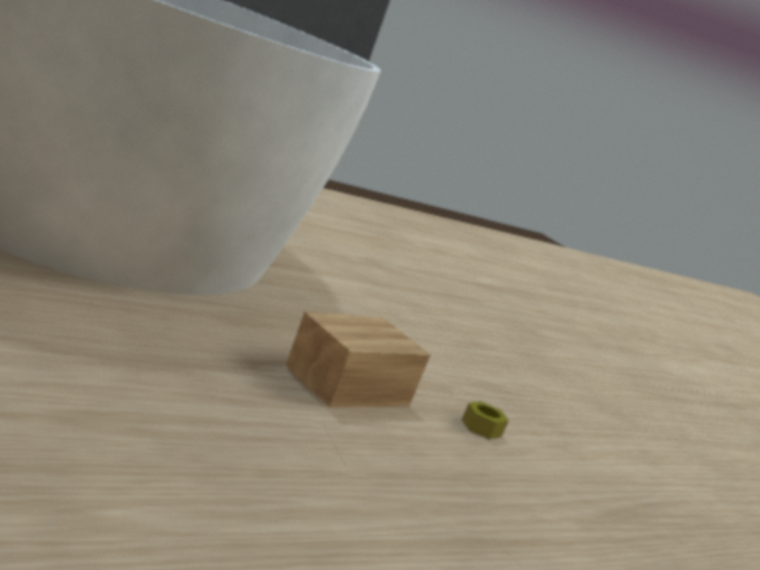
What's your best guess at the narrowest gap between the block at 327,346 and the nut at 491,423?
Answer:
Approx. 1.1 inches.
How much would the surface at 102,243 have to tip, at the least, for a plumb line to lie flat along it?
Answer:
Approx. 16 degrees.
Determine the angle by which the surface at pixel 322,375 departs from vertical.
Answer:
Approx. 0 degrees.
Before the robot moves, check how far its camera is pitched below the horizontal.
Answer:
Approx. 16 degrees.
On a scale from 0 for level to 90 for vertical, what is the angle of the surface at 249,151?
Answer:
Approx. 81 degrees.
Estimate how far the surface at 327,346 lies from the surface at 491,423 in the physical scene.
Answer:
Approx. 3.6 inches.
